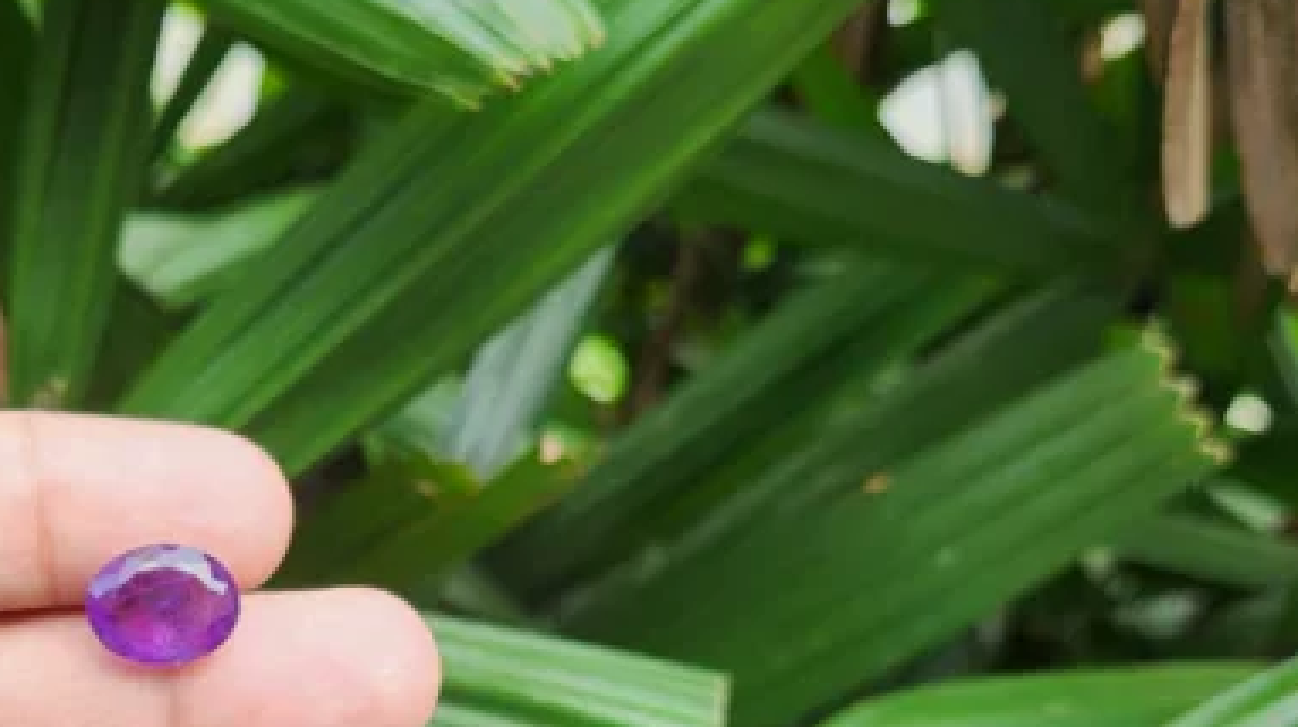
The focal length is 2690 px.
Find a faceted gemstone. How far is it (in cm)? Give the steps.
Location: (164, 606)
Opposite edges: (90, 609), (242, 603)
Size in the image = sqrt((242 - 90)**2 + (609 - 603)**2) = 152 px
Real size ~ 1.5 cm
Distance from the camera = focal length * real size / size in the image = 2690 * 1.5 / 152 = 26.5 cm
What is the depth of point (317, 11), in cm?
26.3
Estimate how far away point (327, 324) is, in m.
0.28
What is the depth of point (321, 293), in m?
0.28
